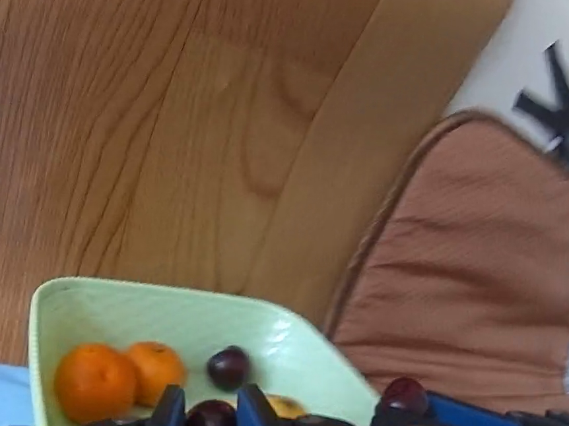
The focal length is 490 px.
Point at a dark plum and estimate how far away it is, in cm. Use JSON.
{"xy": [230, 366], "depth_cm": 29.2}
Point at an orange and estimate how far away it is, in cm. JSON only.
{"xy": [94, 381], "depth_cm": 21.9}
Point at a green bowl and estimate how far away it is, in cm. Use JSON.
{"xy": [296, 363], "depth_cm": 29.8}
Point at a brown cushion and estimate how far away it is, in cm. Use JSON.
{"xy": [476, 277], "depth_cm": 35.7}
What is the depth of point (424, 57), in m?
0.25
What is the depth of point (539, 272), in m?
0.38
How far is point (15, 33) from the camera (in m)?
0.20
